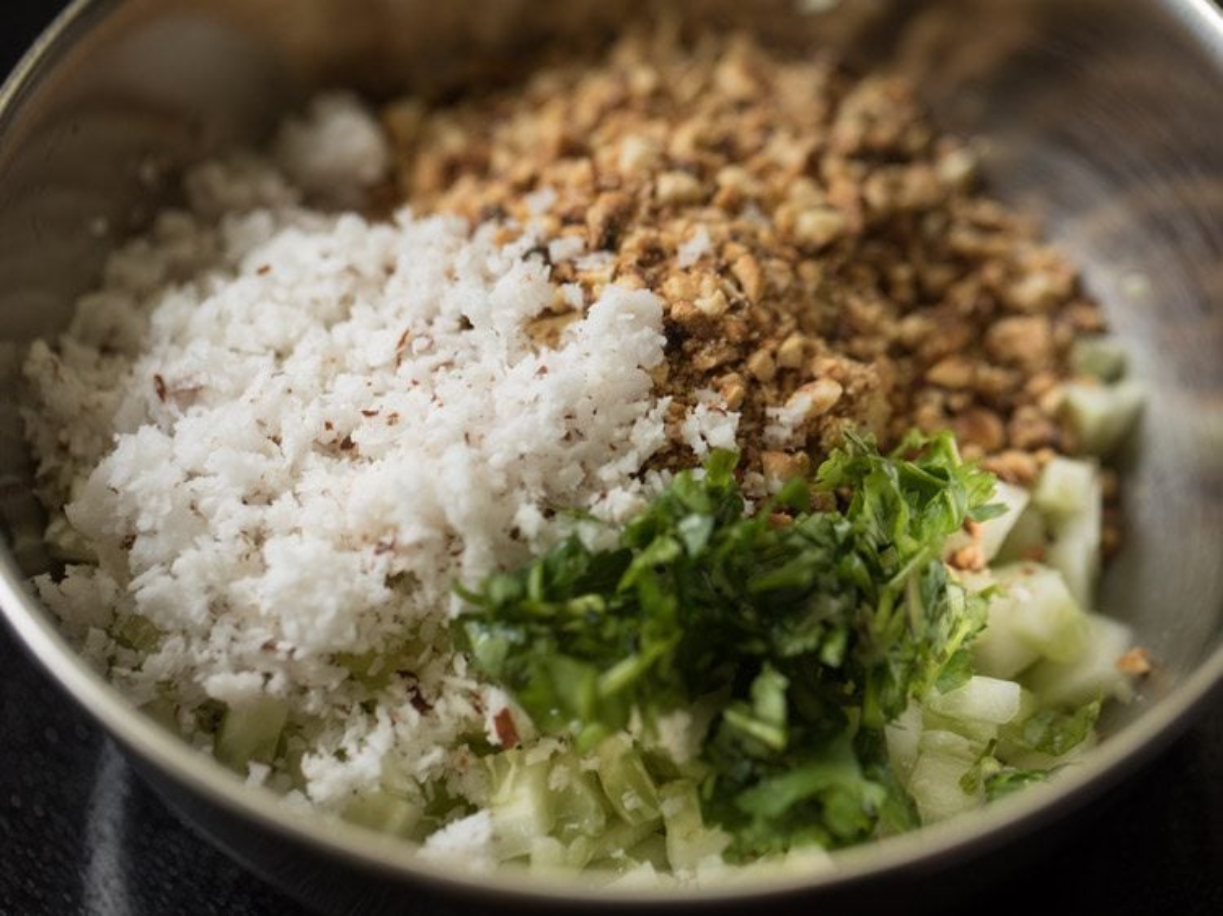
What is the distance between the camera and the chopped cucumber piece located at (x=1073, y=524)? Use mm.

298 mm

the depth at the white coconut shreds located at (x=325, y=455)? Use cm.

26.8 cm

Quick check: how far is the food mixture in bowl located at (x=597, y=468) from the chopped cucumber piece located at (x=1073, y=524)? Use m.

0.076 m

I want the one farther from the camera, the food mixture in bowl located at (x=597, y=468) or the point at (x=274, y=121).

The point at (x=274, y=121)

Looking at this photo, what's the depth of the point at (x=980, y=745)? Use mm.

264 mm

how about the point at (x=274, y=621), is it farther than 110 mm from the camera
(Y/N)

Y

